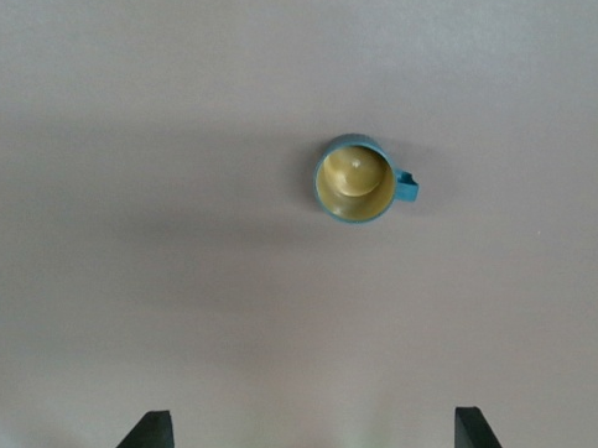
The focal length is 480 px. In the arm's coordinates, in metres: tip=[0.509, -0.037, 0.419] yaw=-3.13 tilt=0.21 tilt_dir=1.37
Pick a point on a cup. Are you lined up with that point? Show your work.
Cup: at (358, 178)
Going straight down, the gripper lands at: (348, 180)
Offset right in the image ≈ 0.012 m
Offset up in the image ≈ 0.002 m
Image right, in the arm's axes = (cos(yaw), sin(yaw)) = (cos(-3.13), sin(-3.13)) = (-1.000, -0.012)
Image up, in the arm's axes = (-sin(yaw), cos(yaw)) = (0.012, -1.000)
Move = offset right × image right + offset up × image up = 0.012 × (-1.000, -0.012) + 0.002 × (0.012, -1.000) = (-0.012, -0.002) m
Target = tip + move = (0.509, -0.037) + (-0.012, -0.002) = (0.497, -0.039) m
Distance to move = √((-0.012)² + (-0.002)²) = 0.012 m
Lined up (within 0.02 m)? 0.012 < 0.02, so yes
